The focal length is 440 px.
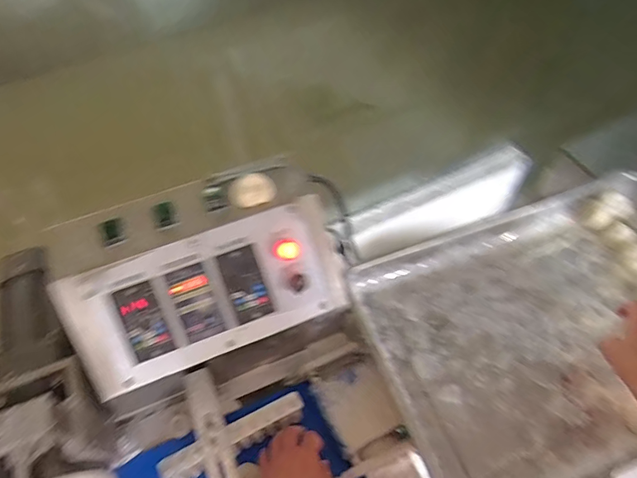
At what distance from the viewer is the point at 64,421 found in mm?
503

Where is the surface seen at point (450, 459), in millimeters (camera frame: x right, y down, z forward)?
(170, 284, 576)

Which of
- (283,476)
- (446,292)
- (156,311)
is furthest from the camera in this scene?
(446,292)

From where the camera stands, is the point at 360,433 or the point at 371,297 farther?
the point at 371,297

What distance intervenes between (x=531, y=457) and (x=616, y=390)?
156 millimetres

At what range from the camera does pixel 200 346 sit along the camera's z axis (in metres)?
0.590

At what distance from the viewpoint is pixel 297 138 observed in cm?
150.4

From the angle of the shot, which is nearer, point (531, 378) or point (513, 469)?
point (513, 469)

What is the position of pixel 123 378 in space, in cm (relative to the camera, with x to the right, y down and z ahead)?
(-25.4, 18.1, 56.8)

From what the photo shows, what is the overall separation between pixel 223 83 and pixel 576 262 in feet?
3.852

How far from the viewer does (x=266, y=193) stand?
58.0 cm

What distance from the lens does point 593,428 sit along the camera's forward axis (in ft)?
1.958

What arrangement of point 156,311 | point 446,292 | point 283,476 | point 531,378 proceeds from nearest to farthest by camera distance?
1. point 283,476
2. point 156,311
3. point 531,378
4. point 446,292

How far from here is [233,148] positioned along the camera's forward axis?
161.8cm

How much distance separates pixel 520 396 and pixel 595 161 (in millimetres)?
572

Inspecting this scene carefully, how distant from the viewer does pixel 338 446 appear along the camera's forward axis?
0.615 metres

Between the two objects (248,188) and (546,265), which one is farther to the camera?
(546,265)

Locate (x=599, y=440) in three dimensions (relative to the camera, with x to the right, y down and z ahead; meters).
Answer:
(0.366, 0.262, 0.587)

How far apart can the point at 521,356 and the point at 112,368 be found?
1.863 ft

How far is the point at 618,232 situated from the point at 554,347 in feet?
0.746

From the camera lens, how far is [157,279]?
564 millimetres

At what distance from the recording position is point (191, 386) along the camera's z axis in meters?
0.568

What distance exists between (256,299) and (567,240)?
0.530m
